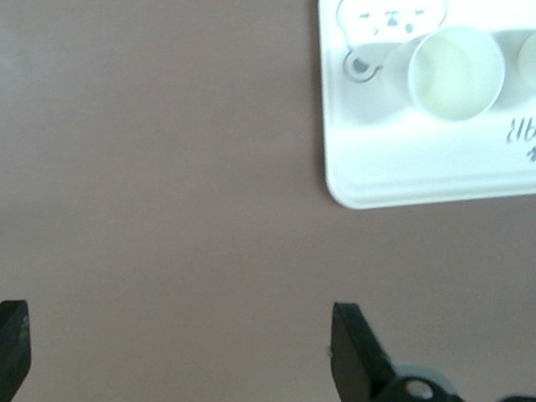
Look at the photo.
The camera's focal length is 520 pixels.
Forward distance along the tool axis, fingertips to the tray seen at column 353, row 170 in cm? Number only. 32.1
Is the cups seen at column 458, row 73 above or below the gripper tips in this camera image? above
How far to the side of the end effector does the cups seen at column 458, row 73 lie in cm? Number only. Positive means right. 23.4
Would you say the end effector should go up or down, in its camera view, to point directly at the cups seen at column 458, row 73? up
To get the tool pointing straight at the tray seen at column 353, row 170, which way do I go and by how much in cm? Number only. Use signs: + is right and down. [14.2, -0.2]
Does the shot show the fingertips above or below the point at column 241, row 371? above
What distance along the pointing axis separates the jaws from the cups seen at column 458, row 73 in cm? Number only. 31.3
